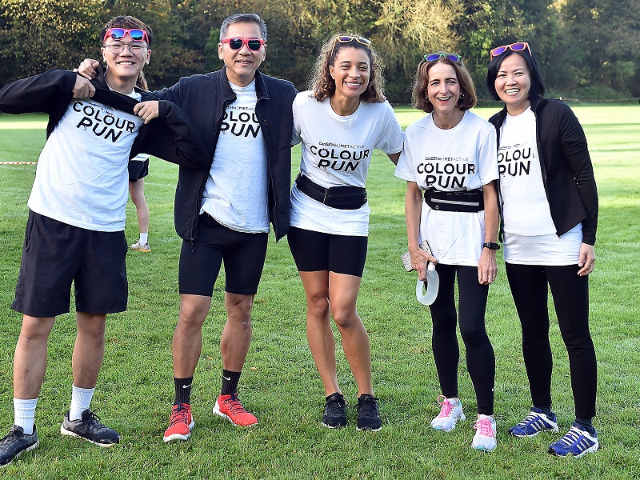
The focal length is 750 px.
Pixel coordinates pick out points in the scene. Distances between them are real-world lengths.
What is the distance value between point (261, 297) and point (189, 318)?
3.04 m

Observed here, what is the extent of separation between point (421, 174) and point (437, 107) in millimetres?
366

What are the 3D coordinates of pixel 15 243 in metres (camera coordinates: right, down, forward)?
(-3.76, 0.04, 9.19)

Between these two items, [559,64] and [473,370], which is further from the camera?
[559,64]

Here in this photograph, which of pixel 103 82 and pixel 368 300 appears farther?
pixel 368 300

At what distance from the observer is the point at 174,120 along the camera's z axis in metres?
3.79

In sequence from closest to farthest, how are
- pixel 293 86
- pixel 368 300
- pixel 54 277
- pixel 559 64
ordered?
pixel 54 277 → pixel 293 86 → pixel 368 300 → pixel 559 64

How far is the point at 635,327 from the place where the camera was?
6.22 m

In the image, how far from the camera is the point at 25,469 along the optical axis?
361cm

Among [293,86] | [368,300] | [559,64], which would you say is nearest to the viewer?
[293,86]

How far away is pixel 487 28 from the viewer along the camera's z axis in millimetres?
54630

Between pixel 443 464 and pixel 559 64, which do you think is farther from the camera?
pixel 559 64

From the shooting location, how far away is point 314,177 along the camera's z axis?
4191mm

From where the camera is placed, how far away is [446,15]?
173ft

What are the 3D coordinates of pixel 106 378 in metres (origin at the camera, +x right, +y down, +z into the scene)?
(-1.40, 0.91, 4.90)

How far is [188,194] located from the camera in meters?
4.05

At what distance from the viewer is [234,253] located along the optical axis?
417cm

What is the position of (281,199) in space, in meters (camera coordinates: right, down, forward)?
(-0.21, -0.22, 4.12)

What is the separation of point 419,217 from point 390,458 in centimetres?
133

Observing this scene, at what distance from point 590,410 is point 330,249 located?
163 centimetres

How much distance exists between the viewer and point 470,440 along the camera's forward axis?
4062mm

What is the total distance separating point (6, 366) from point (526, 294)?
3436 millimetres

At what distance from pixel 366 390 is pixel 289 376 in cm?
85
